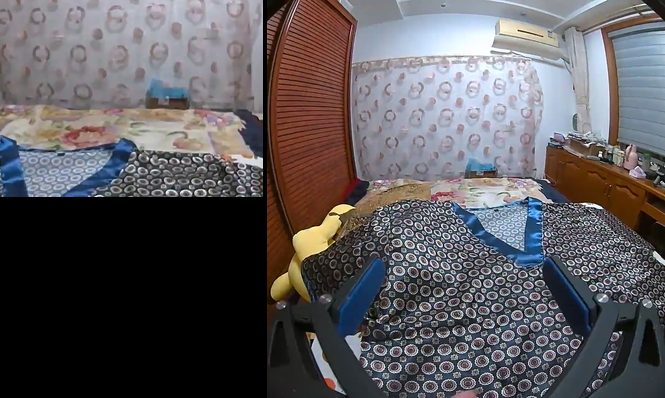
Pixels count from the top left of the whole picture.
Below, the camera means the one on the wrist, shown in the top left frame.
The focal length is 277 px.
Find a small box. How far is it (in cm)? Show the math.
Pixel: (167, 98)
Endpoints: (146, 93), (188, 95)
Size in the image = sqrt((188 - 146)**2 + (95 - 93)**2) = 42 px
Actual size ~ 32.4 cm
Depth = focal length * actual size / size in the image = 277 * 32.4 / 42 = 213.7 cm
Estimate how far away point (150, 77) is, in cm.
212.2
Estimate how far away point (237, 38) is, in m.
1.850
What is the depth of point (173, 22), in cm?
195.1
